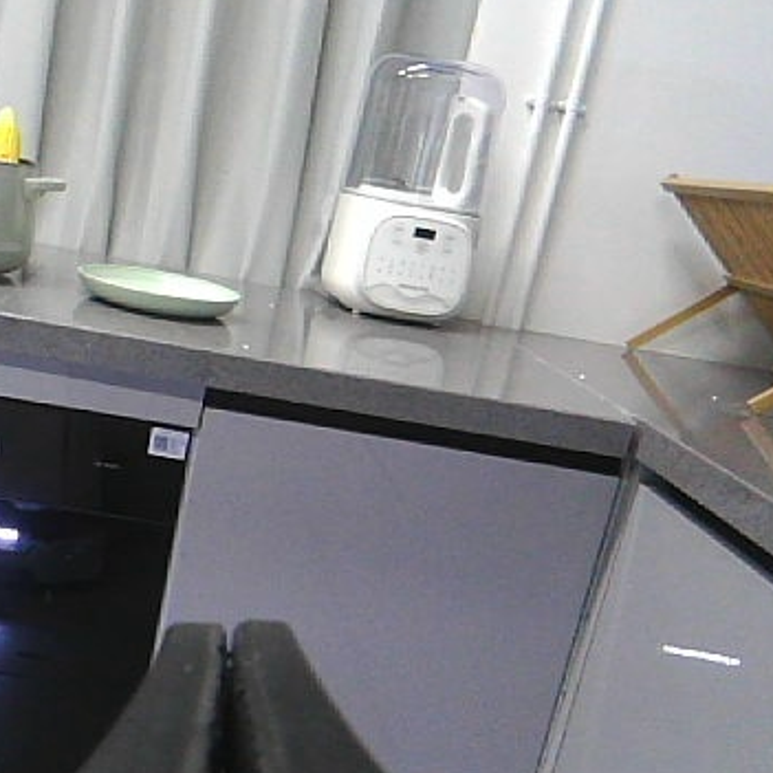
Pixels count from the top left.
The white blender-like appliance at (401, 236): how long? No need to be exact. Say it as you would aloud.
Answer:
thirty-six centimetres
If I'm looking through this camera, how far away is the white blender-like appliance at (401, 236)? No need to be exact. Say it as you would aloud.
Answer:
one hundred fifty-two centimetres
